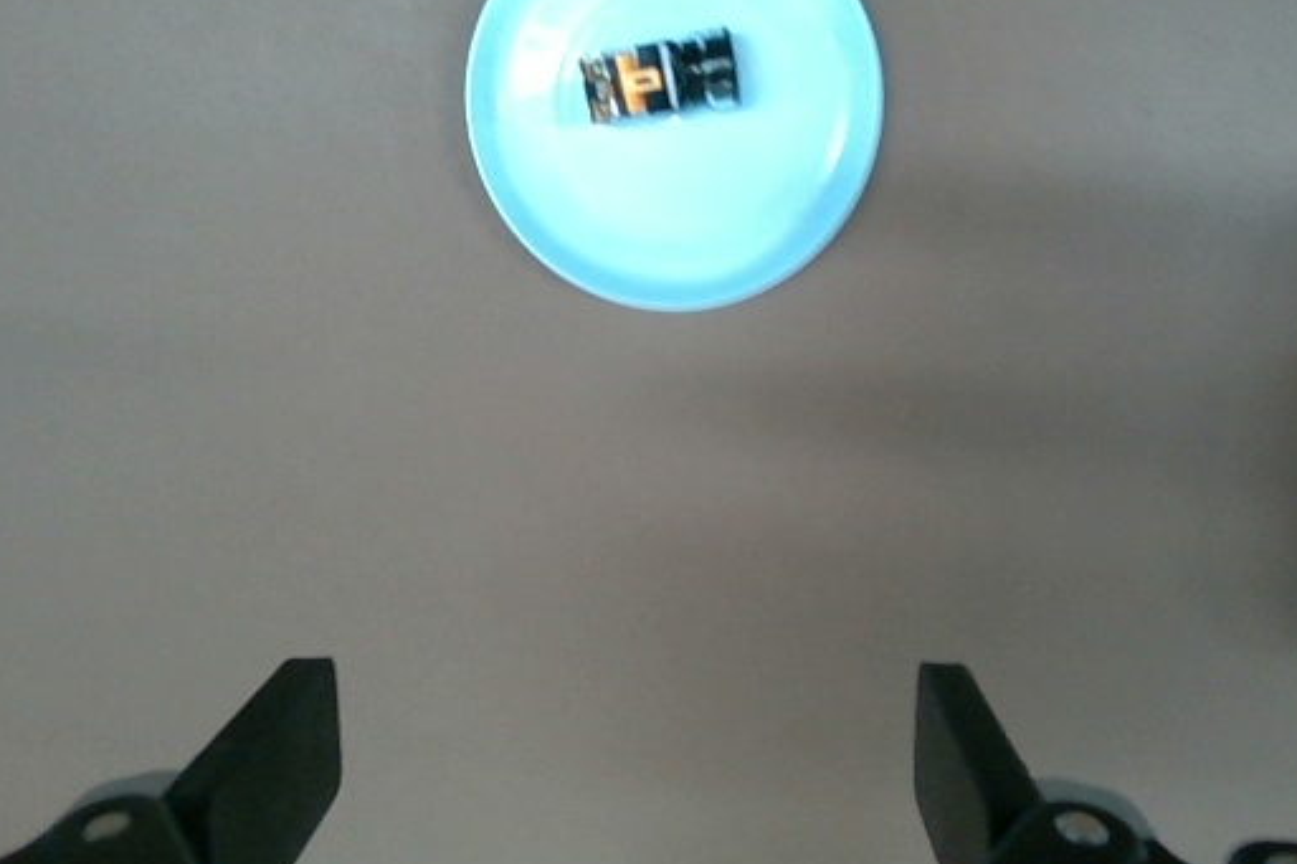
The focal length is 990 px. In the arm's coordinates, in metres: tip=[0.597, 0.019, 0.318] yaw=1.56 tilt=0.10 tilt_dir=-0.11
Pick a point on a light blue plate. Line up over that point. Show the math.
Light blue plate: pixel (733, 234)
Going straight down, the gripper lands at: (674, 349)
Error right in the picture ≈ 0.028 m
Error up in the picture ≈ 0.056 m
Picture right, in the arm's axes = (cos(yaw), sin(yaw)) = (cos(1.56), sin(1.56)) = (0.011, 1.000)
Picture up, in the arm's axes = (-sin(yaw), cos(yaw)) = (-1.000, 0.011)
Move = error right × picture right + error up × picture up = 0.028 × (0.011, 1.000) + 0.056 × (-1.000, 0.011) = (-0.056, 0.029) m
Target = tip + move = (0.597, 0.019) + (-0.056, 0.029) = (0.541, 0.048) m
Length of the move = √((-0.056)² + 0.029²) = 0.063 m
Lined up before the move (within 0.02 m)? 0.063 ≥ 0.02, so no
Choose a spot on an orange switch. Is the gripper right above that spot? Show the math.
Orange switch: pixel (662, 79)
Going straight down, the gripper lands at: (674, 349)
Error right in the picture ≈ -0.001 m
Error up in the picture ≈ 0.124 m
Picture right, in the arm's axes = (cos(yaw), sin(yaw)) = (cos(1.56), sin(1.56)) = (0.011, 1.000)
Picture up, in the arm's axes = (-sin(yaw), cos(yaw)) = (-1.000, 0.011)
Move = error right × picture right + error up × picture up = -0.001 × (0.011, 1.000) + 0.124 × (-1.000, 0.011) = (-0.124, 0.000) m
Target = tip + move = (0.597, 0.019) + (-0.124, 0.000) = (0.473, 0.019) m
Length of the move = √((-0.124)² + 0.000²) = 0.124 m
Lined up (within 0.02 m)? 0.124 ≥ 0.02, so no
